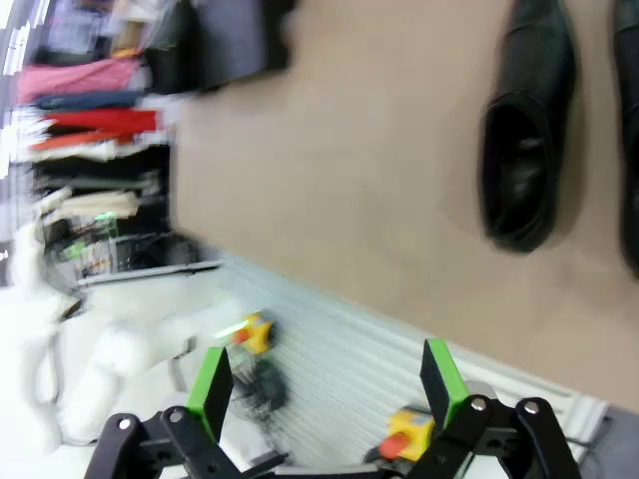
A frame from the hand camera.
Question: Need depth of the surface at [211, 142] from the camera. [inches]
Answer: 31.8 in

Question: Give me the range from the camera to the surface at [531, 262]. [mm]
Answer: 328 mm

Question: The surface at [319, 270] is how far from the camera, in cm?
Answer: 56.7 cm

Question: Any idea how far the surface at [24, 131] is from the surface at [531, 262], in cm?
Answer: 222.5 cm

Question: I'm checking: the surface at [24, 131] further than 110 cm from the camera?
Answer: Yes

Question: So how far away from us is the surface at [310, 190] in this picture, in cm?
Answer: 56.6 cm

